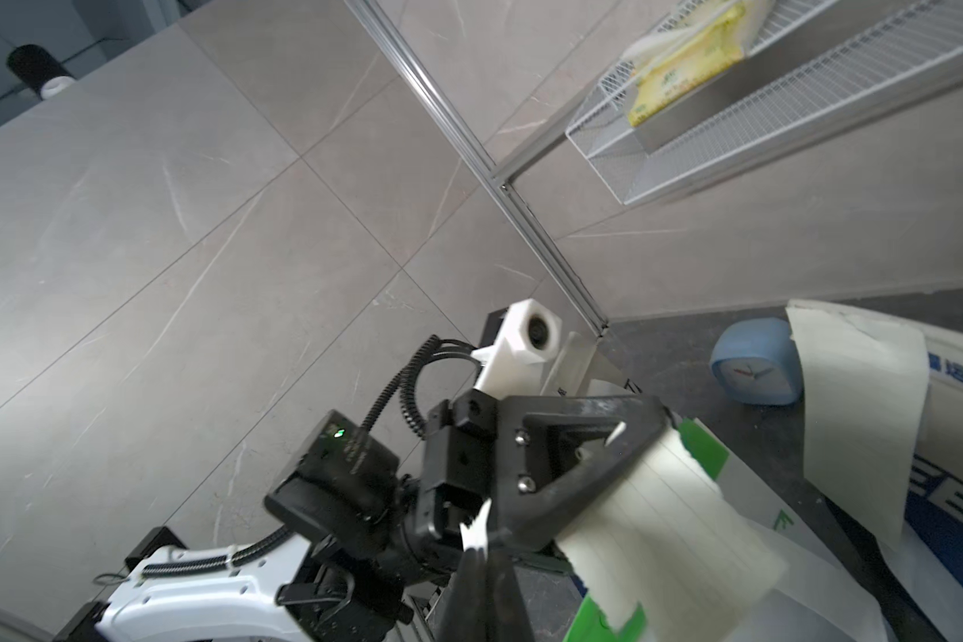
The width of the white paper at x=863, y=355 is 0.073 metres.
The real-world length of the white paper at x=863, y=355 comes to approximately 0.138 metres.
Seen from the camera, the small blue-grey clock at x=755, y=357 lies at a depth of 0.471 metres.
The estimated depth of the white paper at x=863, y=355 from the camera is 0.219 metres.
